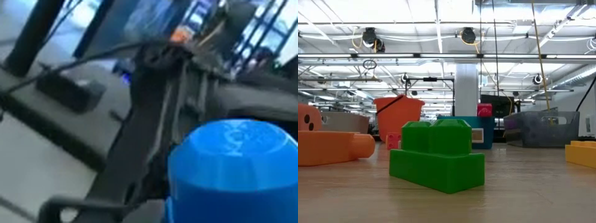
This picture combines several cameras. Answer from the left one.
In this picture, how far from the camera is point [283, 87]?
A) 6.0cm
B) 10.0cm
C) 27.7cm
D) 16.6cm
C) 27.7cm
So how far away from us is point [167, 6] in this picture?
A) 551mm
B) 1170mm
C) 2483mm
B) 1170mm
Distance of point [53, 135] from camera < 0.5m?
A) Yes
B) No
B) No
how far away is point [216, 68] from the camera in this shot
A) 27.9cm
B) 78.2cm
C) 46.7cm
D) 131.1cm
C) 46.7cm
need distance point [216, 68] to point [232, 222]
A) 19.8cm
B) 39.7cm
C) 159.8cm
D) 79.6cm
B) 39.7cm
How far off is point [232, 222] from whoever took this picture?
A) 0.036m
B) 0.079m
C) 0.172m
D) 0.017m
B) 0.079m
